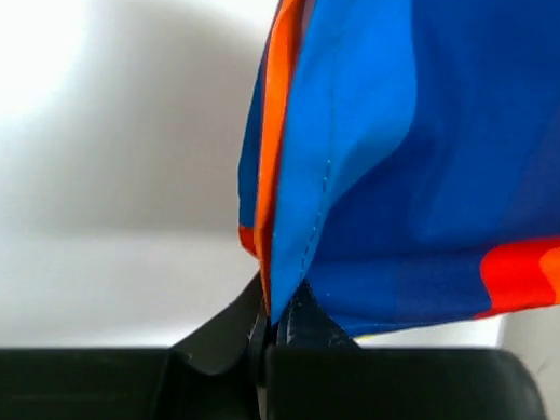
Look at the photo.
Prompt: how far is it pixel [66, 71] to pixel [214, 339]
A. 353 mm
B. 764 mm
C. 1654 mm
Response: A.

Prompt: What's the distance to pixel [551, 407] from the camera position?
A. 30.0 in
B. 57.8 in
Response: A.

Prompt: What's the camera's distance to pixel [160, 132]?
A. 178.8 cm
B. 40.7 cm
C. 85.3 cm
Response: B.

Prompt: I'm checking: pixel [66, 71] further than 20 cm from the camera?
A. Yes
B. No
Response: A.

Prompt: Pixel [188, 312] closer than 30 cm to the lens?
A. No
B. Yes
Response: A.

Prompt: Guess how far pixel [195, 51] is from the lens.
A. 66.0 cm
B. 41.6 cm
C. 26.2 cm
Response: B.

